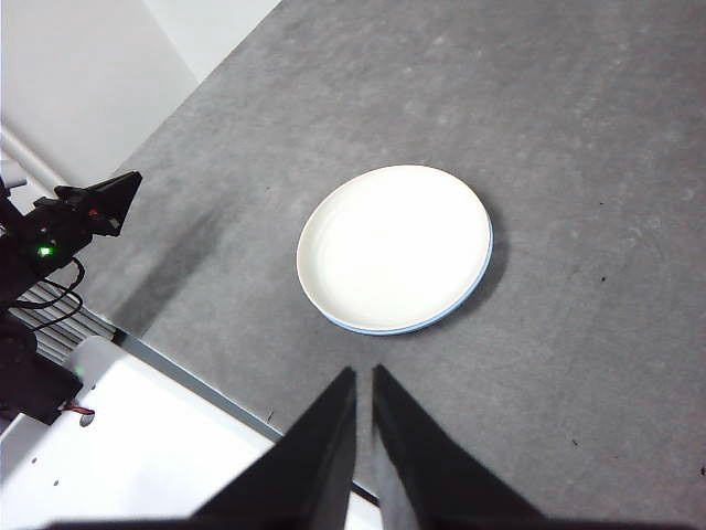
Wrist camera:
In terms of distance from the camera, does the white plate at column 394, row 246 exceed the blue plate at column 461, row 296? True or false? True.
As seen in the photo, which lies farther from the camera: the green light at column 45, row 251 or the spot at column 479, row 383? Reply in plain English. Of the green light at column 45, row 251 and the spot at column 479, row 383, the one farther from the camera is the green light at column 45, row 251.
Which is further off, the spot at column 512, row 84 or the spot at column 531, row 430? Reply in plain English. Between the spot at column 512, row 84 and the spot at column 531, row 430, the object deeper in the scene is the spot at column 512, row 84.
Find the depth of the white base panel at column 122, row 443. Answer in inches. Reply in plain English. From the viewpoint of this photo, the white base panel at column 122, row 443 is 20.3 inches away.
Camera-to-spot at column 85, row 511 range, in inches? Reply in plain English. Seen from the camera, the spot at column 85, row 511 lies at a depth of 19.0 inches.
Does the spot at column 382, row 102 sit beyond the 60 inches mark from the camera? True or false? False.
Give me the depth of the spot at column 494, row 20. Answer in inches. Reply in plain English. Looking through the camera, the spot at column 494, row 20 is about 28.2 inches away.
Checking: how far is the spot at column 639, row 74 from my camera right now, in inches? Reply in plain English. The spot at column 639, row 74 appears at a camera distance of 22.2 inches.
